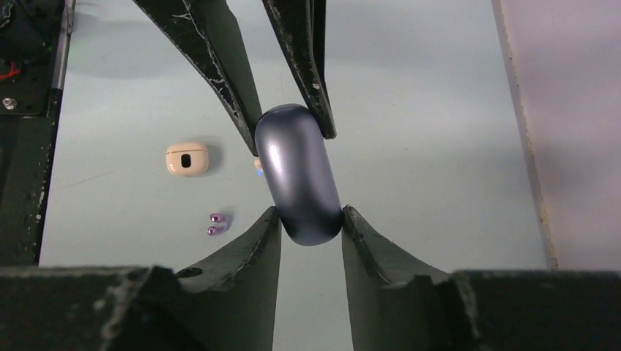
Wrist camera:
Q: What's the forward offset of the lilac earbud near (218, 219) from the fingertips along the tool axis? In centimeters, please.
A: 13.8
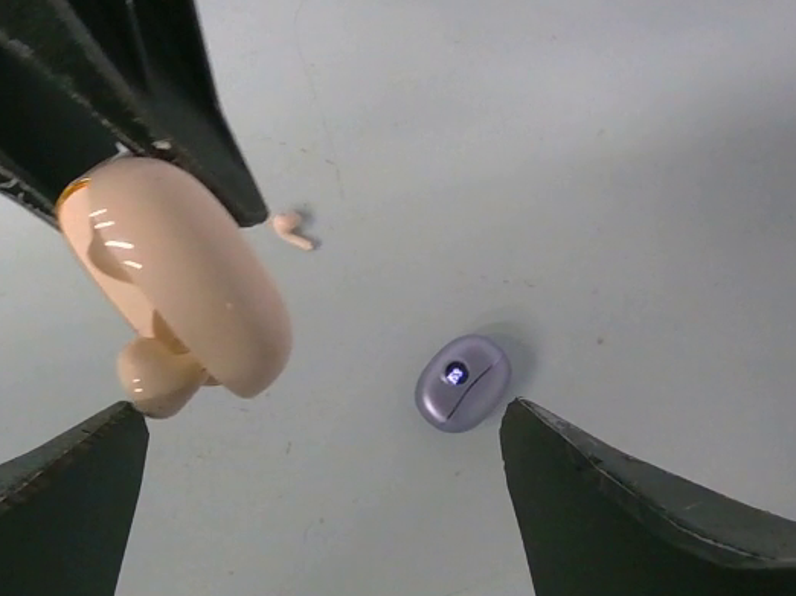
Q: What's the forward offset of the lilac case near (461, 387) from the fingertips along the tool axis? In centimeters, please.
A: 14.7
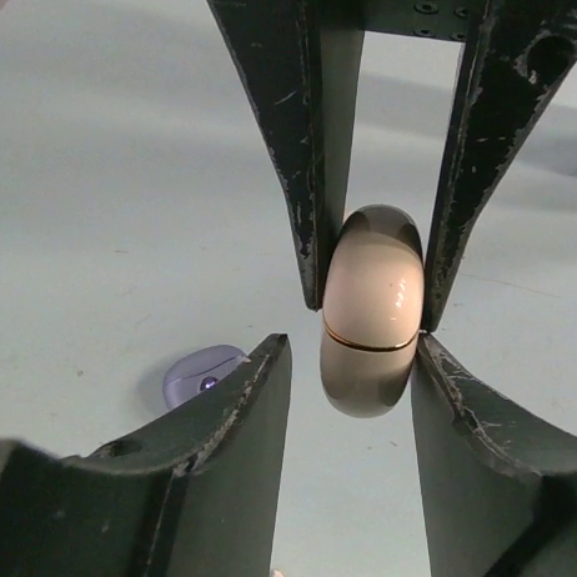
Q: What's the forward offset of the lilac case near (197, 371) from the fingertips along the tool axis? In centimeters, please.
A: 11.0
